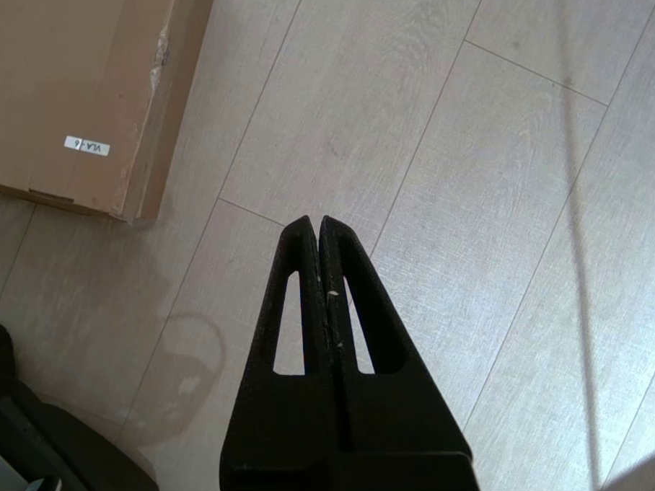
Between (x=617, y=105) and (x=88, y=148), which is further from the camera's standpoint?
(x=617, y=105)

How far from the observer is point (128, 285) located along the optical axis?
543mm

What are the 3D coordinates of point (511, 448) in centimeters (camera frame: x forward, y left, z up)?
(59.3, -22.5, -25.1)

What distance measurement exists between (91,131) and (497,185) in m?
0.450

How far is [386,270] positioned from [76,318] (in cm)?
38.0

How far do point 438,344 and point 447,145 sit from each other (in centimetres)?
23.9

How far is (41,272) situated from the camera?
1.738ft

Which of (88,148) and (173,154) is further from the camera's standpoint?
(173,154)

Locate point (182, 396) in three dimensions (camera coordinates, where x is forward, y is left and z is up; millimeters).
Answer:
(549, 178, -185)

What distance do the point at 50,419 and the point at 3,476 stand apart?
0.279 ft

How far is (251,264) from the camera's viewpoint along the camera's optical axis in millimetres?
555

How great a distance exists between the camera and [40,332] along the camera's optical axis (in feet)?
1.734

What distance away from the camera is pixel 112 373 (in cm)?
53.9

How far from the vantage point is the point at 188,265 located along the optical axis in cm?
55.0

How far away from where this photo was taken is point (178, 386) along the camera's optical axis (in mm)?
548

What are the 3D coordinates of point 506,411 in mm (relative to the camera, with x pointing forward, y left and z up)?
(590, -217, -203)

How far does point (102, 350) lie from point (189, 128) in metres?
0.288

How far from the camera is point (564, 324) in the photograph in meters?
0.594

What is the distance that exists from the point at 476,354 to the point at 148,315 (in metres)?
0.403

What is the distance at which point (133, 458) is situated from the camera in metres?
0.542

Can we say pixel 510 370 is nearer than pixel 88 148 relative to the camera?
No
